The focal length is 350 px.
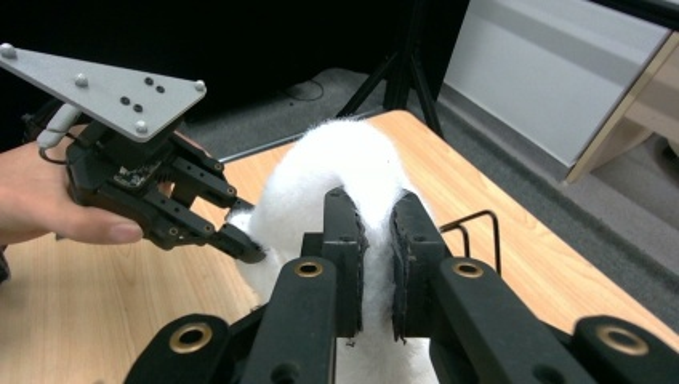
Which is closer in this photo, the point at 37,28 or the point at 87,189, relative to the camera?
the point at 87,189

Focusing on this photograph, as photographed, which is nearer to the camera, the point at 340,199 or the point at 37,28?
the point at 340,199

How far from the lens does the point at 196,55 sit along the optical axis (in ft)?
4.38

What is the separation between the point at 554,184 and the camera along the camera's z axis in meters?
1.35

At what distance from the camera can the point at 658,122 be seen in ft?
3.47

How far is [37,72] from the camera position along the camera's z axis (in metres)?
0.16

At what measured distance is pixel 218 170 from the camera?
0.881 feet

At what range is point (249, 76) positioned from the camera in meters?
1.54

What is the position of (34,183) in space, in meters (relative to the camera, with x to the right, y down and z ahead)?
(-0.185, -0.005, 0.210)

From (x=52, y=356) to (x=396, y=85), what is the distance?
142.2 centimetres

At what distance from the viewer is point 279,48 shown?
1497mm

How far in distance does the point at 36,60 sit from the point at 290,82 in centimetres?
161.4

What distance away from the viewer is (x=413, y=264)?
0.08 m

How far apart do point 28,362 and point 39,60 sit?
0.989 feet

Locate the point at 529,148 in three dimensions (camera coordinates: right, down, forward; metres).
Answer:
(0.782, -0.179, 1.423)

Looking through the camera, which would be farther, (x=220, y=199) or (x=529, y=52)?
(x=529, y=52)

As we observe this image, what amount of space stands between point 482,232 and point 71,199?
41.5 cm
